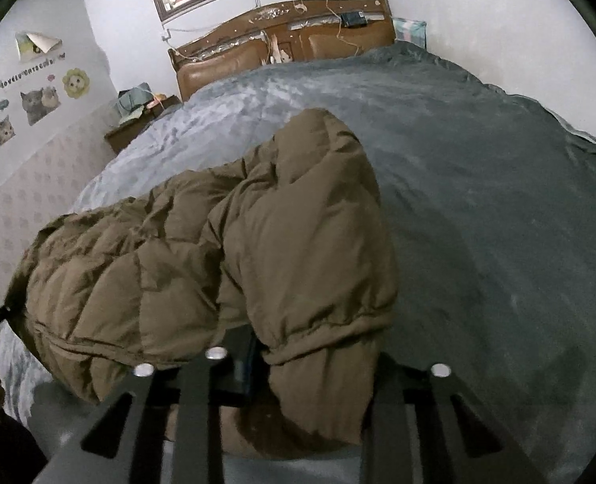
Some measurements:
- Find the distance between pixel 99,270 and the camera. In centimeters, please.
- 15.9 centimeters
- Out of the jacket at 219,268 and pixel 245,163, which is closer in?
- the jacket at 219,268
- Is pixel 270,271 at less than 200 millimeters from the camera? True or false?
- true
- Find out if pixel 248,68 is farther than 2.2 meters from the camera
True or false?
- false
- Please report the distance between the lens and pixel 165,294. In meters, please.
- 0.136 meters
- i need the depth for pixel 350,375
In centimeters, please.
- 7.4 centimeters
